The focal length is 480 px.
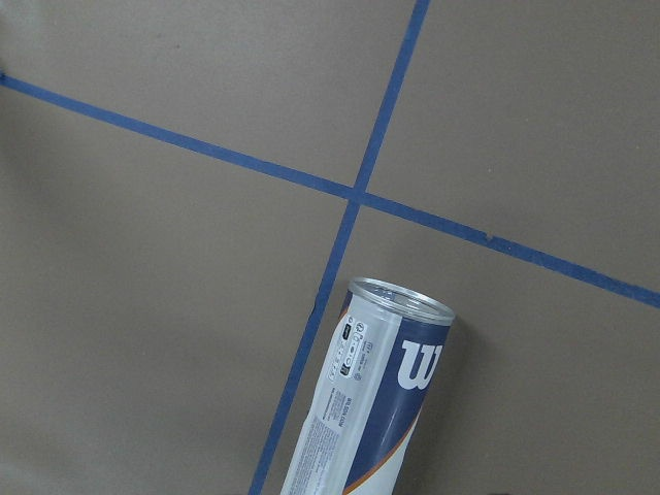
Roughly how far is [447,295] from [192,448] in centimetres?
25.4

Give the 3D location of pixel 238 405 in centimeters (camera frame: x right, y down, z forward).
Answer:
(-7.7, 13.1, 40.1)

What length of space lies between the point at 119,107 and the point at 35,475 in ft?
1.161

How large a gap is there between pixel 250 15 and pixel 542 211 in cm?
27.4

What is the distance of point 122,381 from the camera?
426 millimetres

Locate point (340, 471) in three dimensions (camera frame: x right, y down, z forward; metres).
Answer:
(0.007, 0.142, 0.305)

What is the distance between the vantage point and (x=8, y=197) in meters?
0.446

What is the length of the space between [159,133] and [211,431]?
0.258m

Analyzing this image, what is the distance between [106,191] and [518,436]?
0.391m

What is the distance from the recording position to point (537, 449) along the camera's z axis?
1.138ft

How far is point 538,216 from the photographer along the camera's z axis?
1.121 ft

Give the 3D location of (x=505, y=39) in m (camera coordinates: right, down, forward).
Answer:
(0.126, -0.151, 0.344)

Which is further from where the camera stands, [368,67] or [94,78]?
[94,78]

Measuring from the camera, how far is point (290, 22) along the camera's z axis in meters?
0.379

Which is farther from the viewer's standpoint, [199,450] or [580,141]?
[199,450]

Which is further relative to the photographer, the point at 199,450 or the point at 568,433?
the point at 199,450

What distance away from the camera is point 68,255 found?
0.434 m

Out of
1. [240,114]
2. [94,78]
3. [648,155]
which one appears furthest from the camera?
[94,78]

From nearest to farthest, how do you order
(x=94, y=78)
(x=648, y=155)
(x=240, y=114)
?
1. (x=648, y=155)
2. (x=240, y=114)
3. (x=94, y=78)

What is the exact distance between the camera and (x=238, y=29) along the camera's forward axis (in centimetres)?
38.9

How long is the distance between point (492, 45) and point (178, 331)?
0.336 m

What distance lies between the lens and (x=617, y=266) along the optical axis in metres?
0.331

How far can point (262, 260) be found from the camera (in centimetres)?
39.2
